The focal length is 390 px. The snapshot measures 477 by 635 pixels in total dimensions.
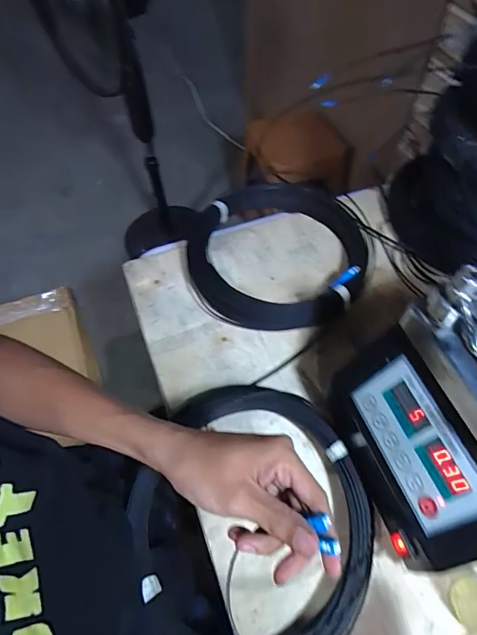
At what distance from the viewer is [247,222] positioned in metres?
0.764

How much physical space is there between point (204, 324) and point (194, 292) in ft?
0.201

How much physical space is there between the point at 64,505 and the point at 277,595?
0.266 metres

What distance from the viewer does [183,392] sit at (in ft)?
1.873

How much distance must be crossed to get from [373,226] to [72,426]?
59.4 cm

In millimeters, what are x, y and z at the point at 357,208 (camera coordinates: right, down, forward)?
(230, -212, 728)

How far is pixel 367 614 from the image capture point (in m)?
0.449

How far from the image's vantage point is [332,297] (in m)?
0.600

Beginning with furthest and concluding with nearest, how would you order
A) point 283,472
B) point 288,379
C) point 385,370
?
1. point 288,379
2. point 385,370
3. point 283,472

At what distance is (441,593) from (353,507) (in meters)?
0.135

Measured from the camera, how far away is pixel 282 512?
0.929 ft

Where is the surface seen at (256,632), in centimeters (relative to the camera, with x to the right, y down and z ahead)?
(2.2, 34.2, 45.4)

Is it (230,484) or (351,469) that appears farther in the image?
(351,469)

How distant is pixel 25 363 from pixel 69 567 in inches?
6.76

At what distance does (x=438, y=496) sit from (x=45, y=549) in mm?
336

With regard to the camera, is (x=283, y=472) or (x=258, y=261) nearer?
(x=283, y=472)

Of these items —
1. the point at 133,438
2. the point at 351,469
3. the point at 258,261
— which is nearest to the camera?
the point at 133,438

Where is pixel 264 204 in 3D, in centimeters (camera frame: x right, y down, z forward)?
(5.4, -22.5, 76.2)

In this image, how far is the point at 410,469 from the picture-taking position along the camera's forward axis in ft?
1.301

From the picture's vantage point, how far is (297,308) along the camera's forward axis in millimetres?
603

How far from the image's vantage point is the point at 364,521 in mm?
454

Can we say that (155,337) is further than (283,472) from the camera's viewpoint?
Yes

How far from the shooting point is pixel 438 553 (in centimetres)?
37.4
